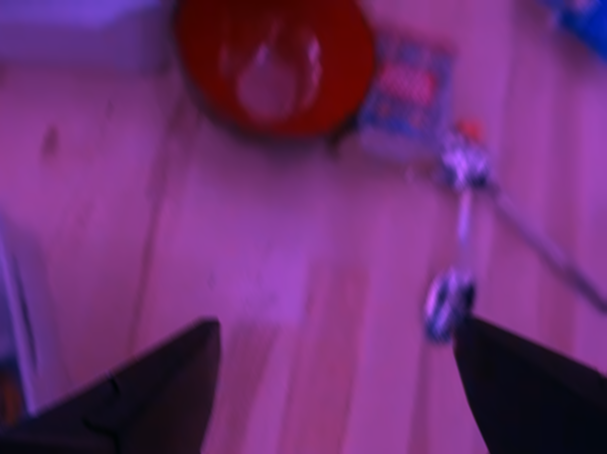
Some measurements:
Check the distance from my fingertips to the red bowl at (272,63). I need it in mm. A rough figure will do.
219 mm away.

